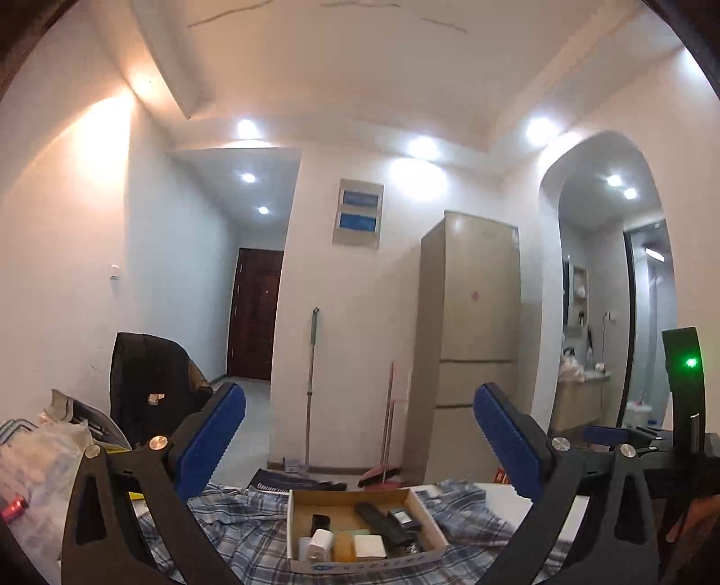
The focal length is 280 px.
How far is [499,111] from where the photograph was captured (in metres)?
1.444

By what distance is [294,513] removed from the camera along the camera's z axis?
38.9cm

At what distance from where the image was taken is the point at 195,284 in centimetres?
288.3

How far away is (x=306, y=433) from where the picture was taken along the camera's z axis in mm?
1697

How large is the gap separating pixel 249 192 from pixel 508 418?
10.886ft

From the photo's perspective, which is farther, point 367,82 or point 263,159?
point 263,159

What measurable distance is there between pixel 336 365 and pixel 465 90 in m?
2.075

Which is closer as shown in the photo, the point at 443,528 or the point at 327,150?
the point at 443,528

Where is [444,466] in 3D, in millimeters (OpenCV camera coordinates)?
(488, 935, 1345)

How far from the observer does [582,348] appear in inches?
81.15

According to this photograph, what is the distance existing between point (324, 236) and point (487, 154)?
1.437 metres

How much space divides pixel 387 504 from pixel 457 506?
0.151 meters

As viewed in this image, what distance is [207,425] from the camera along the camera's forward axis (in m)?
0.080

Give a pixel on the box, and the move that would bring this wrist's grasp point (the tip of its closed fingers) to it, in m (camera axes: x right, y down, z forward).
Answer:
(296, 509), offset (-0.117, 0.348, 0.273)

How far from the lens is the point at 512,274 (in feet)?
4.800

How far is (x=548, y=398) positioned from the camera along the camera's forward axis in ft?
5.015

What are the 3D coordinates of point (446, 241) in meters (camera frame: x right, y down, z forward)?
(0.474, -0.342, 1.432)

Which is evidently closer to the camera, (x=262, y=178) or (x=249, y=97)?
(x=249, y=97)
